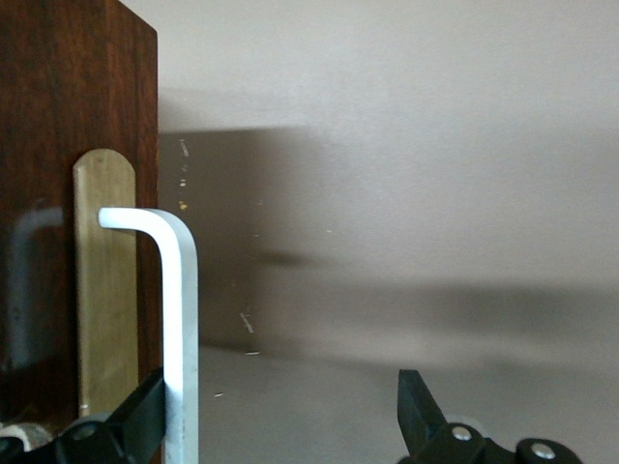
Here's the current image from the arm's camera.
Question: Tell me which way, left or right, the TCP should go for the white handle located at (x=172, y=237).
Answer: Confirmed: left.

